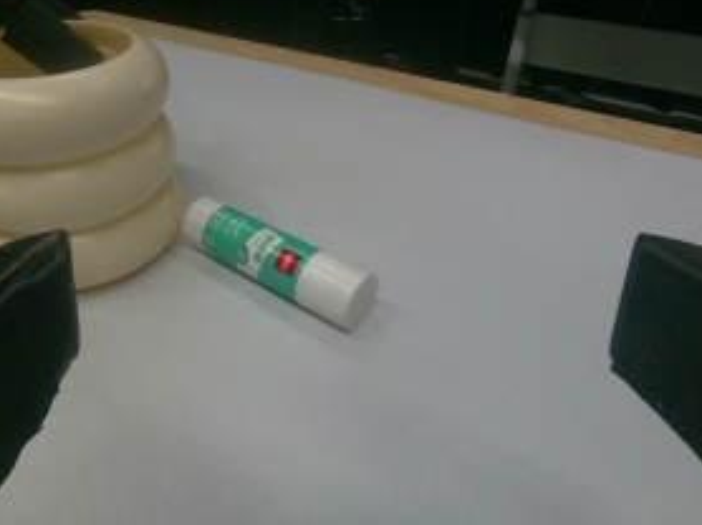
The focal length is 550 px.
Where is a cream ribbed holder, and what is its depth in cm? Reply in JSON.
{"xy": [54, 142], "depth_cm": 20.1}
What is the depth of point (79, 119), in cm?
20.2
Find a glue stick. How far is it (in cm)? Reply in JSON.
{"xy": [294, 268], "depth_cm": 23.3}
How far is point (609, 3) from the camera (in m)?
1.55
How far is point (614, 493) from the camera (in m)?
0.17
